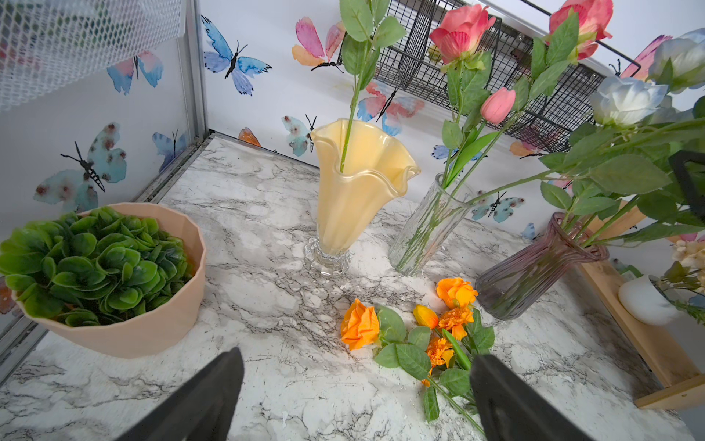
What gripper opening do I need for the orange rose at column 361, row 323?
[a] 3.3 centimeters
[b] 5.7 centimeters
[b]

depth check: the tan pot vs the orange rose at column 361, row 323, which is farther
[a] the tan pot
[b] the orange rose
[b]

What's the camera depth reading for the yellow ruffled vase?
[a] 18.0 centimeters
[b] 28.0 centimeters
[b]

